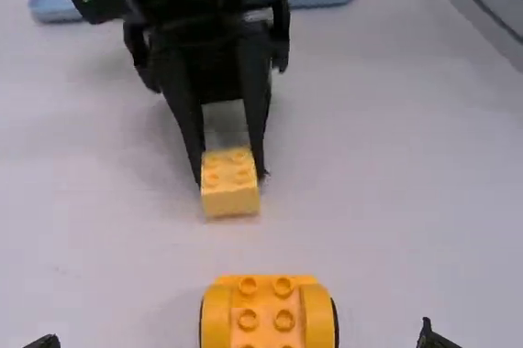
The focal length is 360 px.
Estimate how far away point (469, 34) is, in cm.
35.6
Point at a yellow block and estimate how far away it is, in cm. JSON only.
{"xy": [230, 192], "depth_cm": 20.5}
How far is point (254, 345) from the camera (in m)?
0.15
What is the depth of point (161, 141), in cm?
27.3
